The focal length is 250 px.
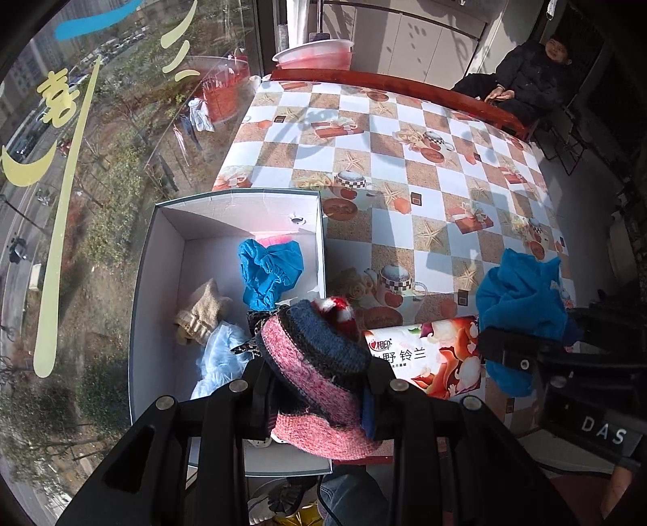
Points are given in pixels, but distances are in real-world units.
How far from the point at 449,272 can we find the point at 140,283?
40.6 centimetres

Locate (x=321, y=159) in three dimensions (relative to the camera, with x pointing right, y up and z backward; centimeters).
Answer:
(0.8, 20.0, -39.4)

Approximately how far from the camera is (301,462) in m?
0.189

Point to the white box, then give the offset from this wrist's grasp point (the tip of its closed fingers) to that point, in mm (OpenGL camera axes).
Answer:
(226, 200), offset (-106, 124, -137)

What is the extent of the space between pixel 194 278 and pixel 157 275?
66 millimetres

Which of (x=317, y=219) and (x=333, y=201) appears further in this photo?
(x=333, y=201)

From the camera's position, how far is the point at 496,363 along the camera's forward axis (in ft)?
0.350

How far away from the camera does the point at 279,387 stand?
8.6 cm

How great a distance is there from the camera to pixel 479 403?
0.203 ft

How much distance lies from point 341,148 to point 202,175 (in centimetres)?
90.4

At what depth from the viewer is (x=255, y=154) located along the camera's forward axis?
0.392m

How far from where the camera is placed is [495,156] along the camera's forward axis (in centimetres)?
43.2

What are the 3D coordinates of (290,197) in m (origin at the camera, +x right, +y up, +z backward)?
(-0.029, 0.087, -0.266)

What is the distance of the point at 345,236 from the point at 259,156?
0.212m

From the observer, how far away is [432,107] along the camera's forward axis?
0.456 m

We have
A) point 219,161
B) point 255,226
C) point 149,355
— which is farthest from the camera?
point 219,161

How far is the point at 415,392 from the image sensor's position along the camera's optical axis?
7.3 centimetres

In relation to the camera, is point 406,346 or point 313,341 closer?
point 313,341

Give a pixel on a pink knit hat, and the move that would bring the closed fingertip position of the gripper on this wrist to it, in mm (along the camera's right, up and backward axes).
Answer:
[319, 364], offset (1, 6, 53)
